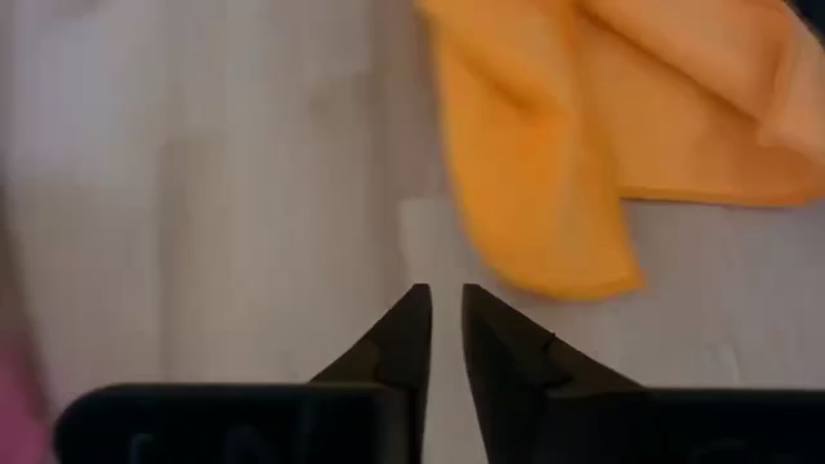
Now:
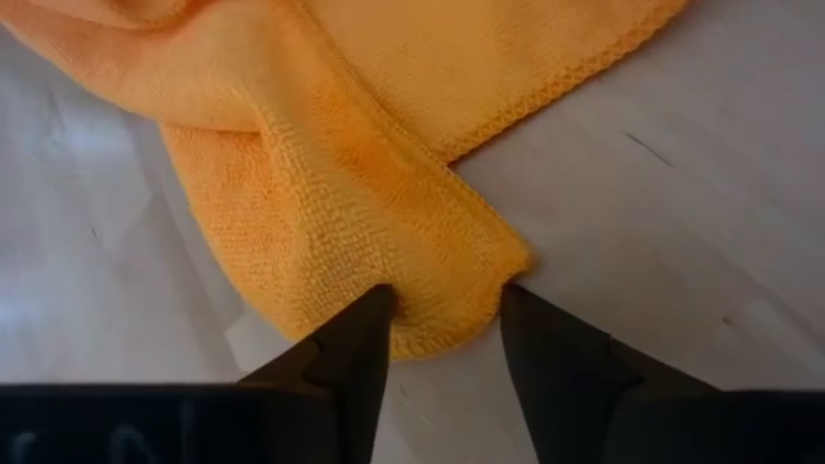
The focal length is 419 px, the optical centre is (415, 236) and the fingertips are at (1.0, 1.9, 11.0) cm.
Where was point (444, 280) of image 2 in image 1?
[589, 264]
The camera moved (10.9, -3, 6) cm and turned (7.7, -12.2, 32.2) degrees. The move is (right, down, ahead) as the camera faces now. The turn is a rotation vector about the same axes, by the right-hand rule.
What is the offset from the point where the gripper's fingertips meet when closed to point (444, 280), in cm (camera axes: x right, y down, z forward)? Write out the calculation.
Same point in image 1: (589, 264)
Lens distortion: small
Corrected for the turn = (589, 264) rotated by (-7.7, 12.2, -32.2) degrees = (704, 189)
Shift in x = 704 - 444 = 260 px
Pixels from centre = 704 - 415 = 289 px
Depth = (focal length × move right - pixels from centre × move ahead) / shift = (419 × 10.9 - 289 × 6) / 260 = (4567.1 - 1734) / 260 = 2833.1 / 260 = 10.9 cm
Right of the camera = (x - centre x) × depth / focal length = (444 - 415) × 10.9 / 419 = 0.8 cm
Down from the camera = (y - centre y) × depth / focal length = (280 - 236) × 10.9 / 419 = 1.1 cm
Offset = (right, down, depth) - fingertips = (0.8, 1.1, 10.9) - (1.0, 1.9, 11.0) = (-0.2, -0.8, -0.1) cm
Between the fingers? yes
